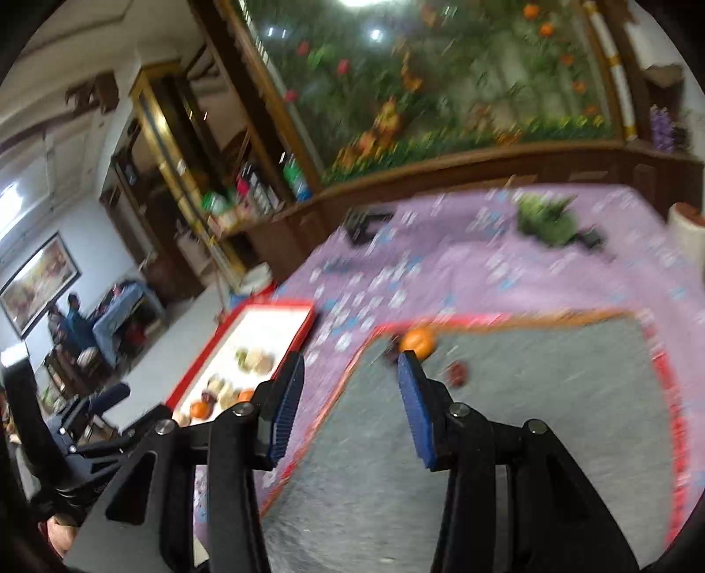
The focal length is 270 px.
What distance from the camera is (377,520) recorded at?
16.9 cm

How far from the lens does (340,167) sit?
1.465 metres

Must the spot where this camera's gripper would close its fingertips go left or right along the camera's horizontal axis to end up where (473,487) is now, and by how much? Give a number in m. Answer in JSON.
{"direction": "right", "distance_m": 0.027}

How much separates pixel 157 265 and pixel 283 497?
13.994ft

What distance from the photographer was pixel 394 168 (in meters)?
1.319

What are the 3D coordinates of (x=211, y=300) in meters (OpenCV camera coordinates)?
(-1.720, 0.127, 3.085)

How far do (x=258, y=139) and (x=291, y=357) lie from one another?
1752mm

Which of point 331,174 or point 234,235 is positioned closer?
point 331,174

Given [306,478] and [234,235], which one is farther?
[234,235]

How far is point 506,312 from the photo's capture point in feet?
0.984

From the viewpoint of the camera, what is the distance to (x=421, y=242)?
1.788 ft

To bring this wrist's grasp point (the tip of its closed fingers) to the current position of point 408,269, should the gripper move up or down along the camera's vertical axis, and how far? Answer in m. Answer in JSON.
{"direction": "up", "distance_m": 0.075}

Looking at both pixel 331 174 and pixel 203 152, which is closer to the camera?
pixel 331 174

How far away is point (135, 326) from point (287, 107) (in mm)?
3453

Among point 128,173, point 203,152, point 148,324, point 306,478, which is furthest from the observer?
point 148,324

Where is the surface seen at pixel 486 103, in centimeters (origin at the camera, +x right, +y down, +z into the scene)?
(65.3, -88.9, 94.1)

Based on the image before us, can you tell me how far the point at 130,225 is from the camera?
351.6 centimetres

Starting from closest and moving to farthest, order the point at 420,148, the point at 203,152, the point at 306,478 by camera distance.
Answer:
the point at 306,478, the point at 420,148, the point at 203,152

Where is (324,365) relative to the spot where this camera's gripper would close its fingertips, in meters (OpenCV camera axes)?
(-0.035, 0.067, 0.239)

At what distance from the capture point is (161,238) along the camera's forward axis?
3042 millimetres

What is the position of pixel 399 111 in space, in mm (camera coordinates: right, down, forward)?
(255, -898, 1129)

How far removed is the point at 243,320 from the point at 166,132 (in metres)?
2.115

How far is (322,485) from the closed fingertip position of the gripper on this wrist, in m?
0.177

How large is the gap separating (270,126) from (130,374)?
3149 mm

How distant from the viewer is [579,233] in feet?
1.044

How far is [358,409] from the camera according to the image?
11.01 inches

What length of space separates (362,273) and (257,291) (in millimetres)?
1635
